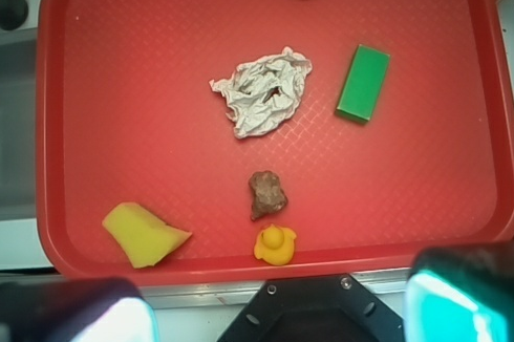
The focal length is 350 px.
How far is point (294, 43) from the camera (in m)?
0.34
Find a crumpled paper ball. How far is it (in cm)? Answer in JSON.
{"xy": [263, 89], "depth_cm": 32.8}
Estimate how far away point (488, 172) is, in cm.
33.2
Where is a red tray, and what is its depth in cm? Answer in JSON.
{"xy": [469, 109], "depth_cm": 33.8}
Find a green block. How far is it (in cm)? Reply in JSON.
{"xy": [363, 83], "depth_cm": 32.9}
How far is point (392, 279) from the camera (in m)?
0.32
